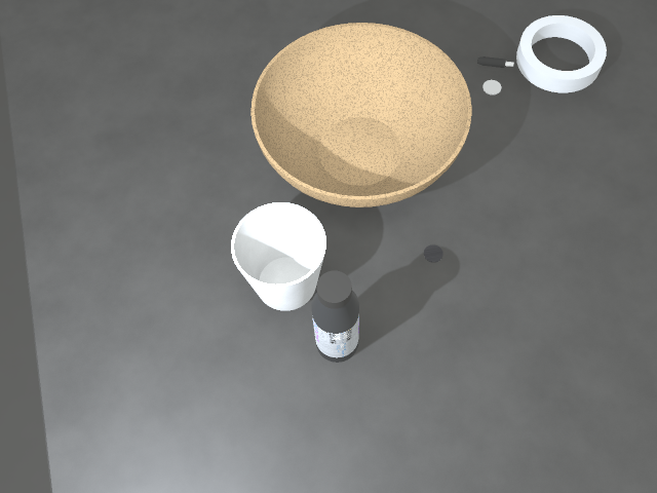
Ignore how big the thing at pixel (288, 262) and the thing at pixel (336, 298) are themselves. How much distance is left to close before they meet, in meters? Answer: 0.018 m
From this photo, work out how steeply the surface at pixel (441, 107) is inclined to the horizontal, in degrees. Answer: 53 deg
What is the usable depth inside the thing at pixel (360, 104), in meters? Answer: 0.084 m
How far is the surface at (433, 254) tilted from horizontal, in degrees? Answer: 0 deg
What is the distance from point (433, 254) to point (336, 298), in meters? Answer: 0.202 m
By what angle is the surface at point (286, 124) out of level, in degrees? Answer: 45 deg
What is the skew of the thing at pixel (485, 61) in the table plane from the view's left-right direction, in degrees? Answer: 10 deg
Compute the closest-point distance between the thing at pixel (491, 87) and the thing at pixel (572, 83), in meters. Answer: 0.033 m
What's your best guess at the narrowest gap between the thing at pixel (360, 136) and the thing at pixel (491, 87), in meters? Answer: 0.085 m
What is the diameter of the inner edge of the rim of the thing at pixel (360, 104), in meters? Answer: 0.225 m
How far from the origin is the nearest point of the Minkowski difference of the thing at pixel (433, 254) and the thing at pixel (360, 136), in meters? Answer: 0.061 m
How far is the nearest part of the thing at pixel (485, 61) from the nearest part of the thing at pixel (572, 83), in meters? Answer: 0.006 m
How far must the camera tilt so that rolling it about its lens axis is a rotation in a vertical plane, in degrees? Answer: 63 deg
